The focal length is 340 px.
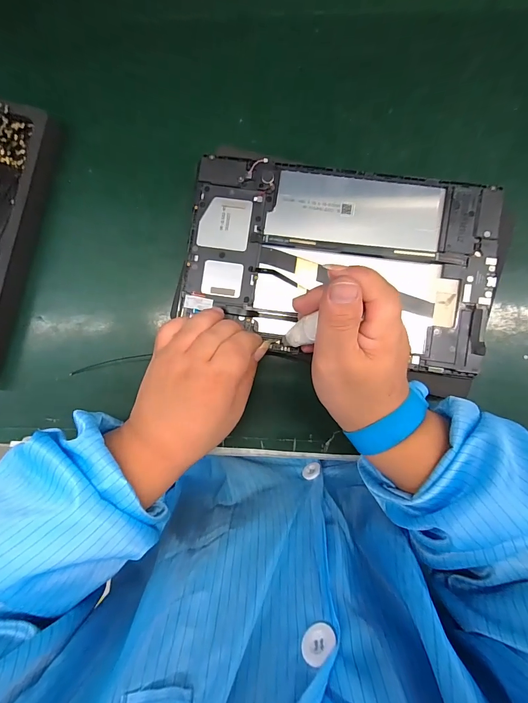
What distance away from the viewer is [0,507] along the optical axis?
0.673ft

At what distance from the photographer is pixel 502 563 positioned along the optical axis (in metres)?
0.193

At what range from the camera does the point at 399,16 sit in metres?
0.282

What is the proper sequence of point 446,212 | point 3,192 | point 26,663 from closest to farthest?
point 26,663 < point 446,212 < point 3,192

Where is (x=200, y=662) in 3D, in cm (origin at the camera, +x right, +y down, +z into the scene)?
(-3.2, 15.7, 17.0)

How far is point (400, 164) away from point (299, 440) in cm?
25.9

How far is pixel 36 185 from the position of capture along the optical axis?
29.3 centimetres

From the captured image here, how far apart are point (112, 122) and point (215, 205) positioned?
130 millimetres

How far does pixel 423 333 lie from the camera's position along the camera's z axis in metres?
0.266

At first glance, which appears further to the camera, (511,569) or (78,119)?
(78,119)

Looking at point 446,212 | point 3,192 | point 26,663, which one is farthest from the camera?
point 3,192

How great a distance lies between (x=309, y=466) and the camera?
0.339 metres

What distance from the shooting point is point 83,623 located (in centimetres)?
20.8

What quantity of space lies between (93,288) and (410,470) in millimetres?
296

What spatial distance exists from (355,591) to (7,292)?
361 millimetres

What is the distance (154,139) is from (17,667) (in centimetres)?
37.4

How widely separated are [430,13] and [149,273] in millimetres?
325

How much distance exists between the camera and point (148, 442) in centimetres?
21.9

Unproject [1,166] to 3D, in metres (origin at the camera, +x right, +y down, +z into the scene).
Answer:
(-0.228, -0.161, 0.293)

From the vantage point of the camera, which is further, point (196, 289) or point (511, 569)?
point (196, 289)

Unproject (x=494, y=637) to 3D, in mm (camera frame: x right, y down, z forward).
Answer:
(120, 149, 176)

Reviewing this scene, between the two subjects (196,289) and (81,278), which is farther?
(81,278)

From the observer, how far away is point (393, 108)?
0.290 metres
